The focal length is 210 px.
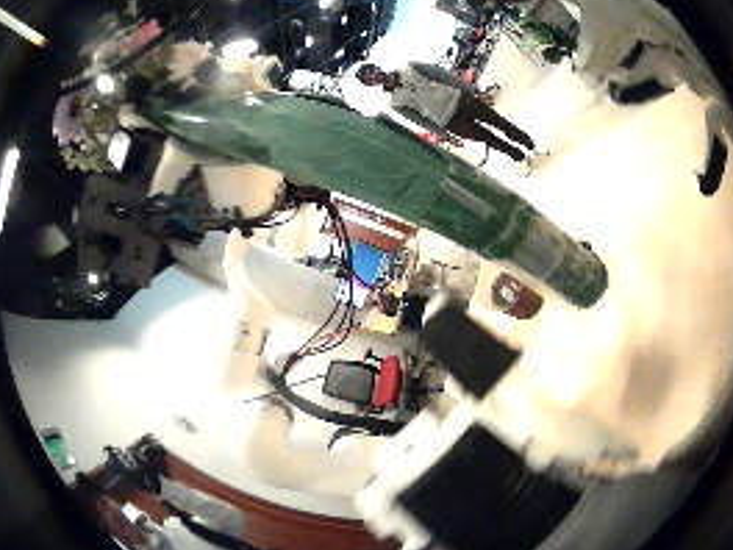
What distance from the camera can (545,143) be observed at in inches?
47.37

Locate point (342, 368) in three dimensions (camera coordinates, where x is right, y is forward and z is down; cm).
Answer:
(-25.9, 214.6, 99.6)

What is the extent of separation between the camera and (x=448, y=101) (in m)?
1.190

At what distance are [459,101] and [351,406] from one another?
287.9 cm

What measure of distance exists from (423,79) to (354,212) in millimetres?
3233

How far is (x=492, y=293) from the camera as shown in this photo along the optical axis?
15.93 inches

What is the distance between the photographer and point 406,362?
97.87 inches

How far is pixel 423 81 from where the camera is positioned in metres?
1.112

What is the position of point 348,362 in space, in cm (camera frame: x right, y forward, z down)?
(-20.3, 220.2, 95.5)

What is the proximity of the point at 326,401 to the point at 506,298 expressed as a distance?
6.743 ft

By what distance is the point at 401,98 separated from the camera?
49.94 inches

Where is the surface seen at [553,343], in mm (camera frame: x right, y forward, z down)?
(413, 348, 160)

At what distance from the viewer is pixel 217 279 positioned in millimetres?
2139

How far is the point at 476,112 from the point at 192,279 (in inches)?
134.87

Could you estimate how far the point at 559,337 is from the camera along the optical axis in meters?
0.338

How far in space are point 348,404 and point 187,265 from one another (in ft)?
7.931

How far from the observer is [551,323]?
1.223 ft
